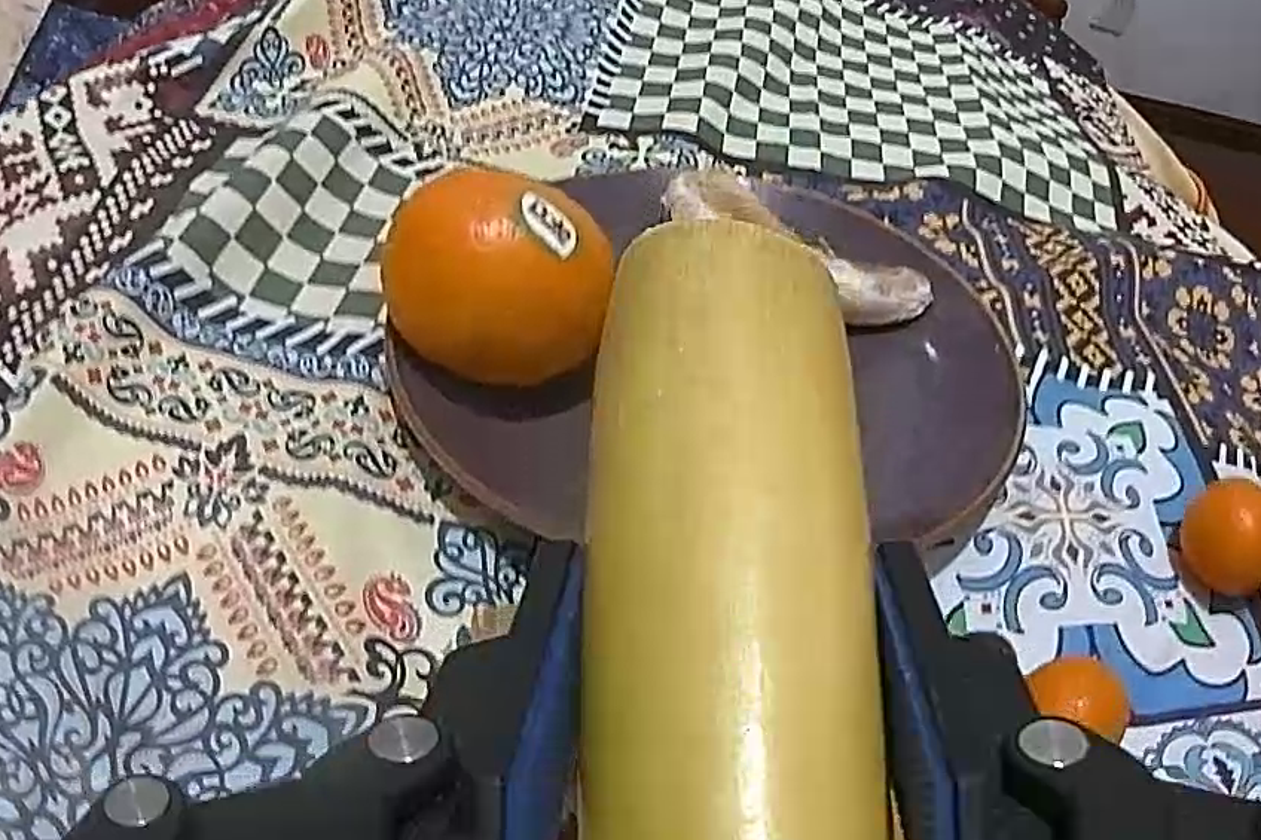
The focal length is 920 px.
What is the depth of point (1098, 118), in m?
0.555
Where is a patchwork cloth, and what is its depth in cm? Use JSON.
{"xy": [66, 495], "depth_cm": 18.2}
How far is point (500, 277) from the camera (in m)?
0.225
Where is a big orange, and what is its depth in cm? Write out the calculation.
Position in the image: (495, 268)
Endpoints: (471, 378), (518, 175)
Span in pixels = sqrt((518 - 471)^2 + (378 - 175)^2) = 208 px
Actual span: about 5.5 cm
Distance = focal length * actual span / span in pixels = 920 * 5.5 / 208 = 24.3 cm
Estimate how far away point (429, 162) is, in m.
0.339
